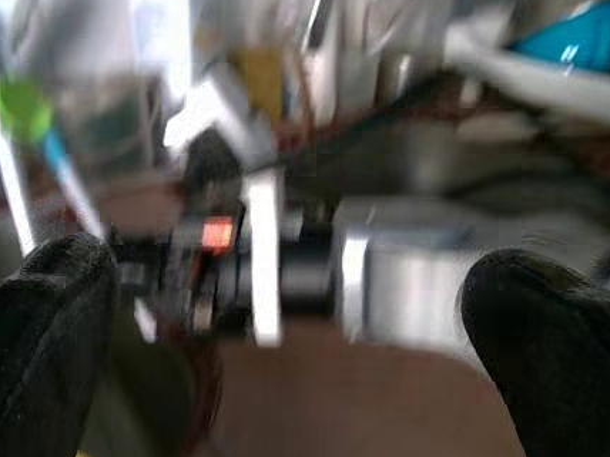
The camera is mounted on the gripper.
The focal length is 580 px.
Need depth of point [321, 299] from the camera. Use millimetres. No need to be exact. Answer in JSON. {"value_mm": 257}
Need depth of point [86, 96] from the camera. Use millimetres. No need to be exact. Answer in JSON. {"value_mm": 460}
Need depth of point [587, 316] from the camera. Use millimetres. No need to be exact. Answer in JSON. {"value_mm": 77}
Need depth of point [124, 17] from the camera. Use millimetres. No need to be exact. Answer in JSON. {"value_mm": 555}
